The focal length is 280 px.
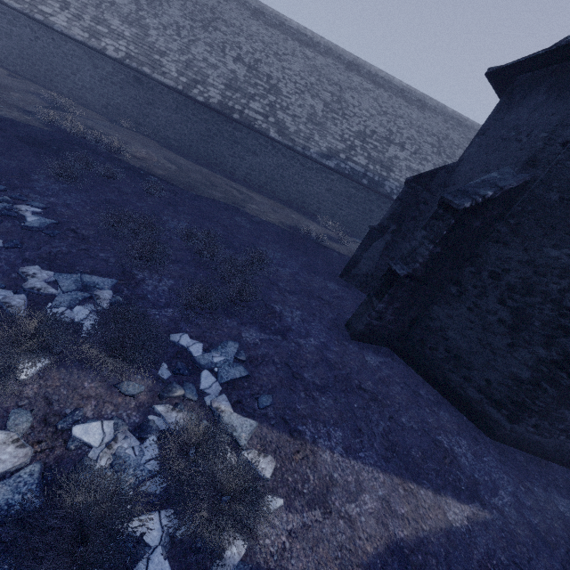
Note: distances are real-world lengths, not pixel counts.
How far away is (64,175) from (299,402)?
898 centimetres

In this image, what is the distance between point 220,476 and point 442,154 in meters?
21.3

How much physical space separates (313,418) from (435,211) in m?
5.26

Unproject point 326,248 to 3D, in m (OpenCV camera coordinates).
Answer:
(1.93, -1.73, 13.31)

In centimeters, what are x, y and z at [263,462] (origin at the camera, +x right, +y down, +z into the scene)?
(-31, 250, 401)

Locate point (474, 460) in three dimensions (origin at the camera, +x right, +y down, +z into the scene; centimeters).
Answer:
(395, 367, 594)

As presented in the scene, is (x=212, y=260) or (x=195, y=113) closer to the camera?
(x=212, y=260)

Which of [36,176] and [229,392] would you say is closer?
[229,392]

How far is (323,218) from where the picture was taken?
16.3 m

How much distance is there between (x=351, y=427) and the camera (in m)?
5.30

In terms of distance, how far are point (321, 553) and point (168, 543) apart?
1843mm

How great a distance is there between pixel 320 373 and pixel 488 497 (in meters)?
3.76

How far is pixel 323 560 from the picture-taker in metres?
3.46

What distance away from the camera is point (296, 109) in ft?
54.2

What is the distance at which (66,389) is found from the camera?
379 centimetres

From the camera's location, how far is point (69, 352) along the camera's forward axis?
13.9ft

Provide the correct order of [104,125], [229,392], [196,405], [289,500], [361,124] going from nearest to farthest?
1. [289,500]
2. [196,405]
3. [229,392]
4. [104,125]
5. [361,124]

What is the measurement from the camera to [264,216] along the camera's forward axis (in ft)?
43.3

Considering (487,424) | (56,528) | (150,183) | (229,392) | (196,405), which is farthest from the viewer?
(150,183)

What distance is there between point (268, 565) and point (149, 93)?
19459mm

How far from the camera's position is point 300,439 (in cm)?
465

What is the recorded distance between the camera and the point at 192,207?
1061cm

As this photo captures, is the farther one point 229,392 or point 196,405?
point 229,392
